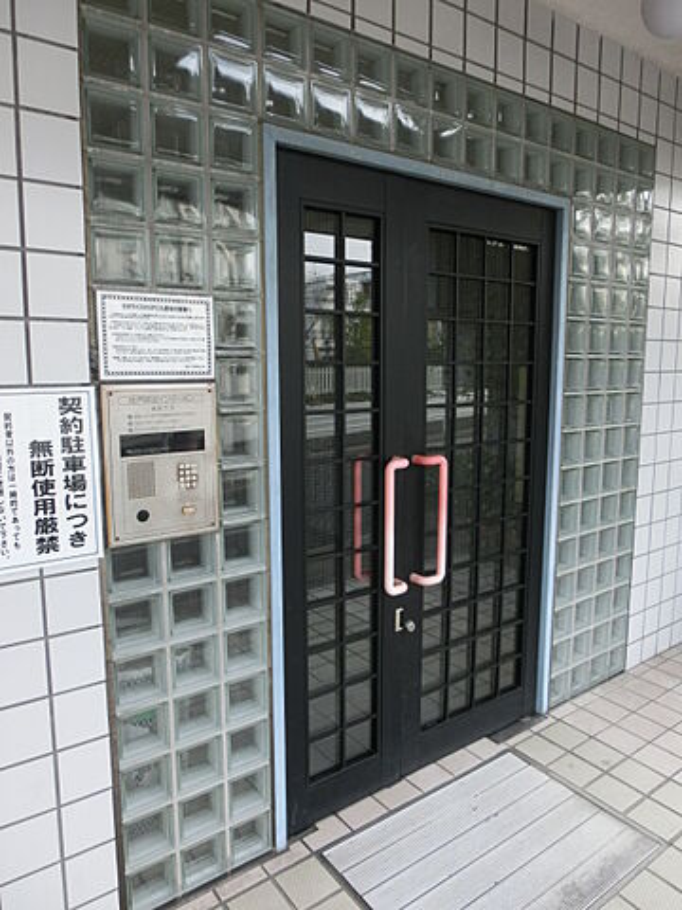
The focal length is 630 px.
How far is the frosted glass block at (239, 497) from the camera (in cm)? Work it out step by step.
Edge pixels: (241, 468), (241, 516)
True size ≈ 13.9 cm
Apparent size = 516 − 468 = 48 px
Depth = focal length × true size ÷ apparent size = 630 × 13.9 ÷ 48 = 182.4 cm
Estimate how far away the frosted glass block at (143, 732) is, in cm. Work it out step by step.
Edge pixels: (117, 730), (170, 730)
True size ≈ 14.4 cm
Apparent size = 170 − 117 = 53 px
Depth = focal length × true size ÷ apparent size = 630 × 14.4 ÷ 53 = 171.2 cm
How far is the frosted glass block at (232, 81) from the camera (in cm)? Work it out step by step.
Edge pixels: (211, 52), (252, 110)
True size ≈ 18.4 cm
Apparent size = √((252 − 211)² + (110 − 52)²) = 71 px
Depth = focal length × true size ÷ apparent size = 630 × 18.4 ÷ 71 = 163.3 cm
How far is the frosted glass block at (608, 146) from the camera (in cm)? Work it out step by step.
Edge pixels: (607, 131), (605, 165)
True size ≈ 14.4 cm
Apparent size = √((607 − 605)² + (165 − 131)²) = 34 px
Depth = focal length × true size ÷ apparent size = 630 × 14.4 ÷ 34 = 266.8 cm
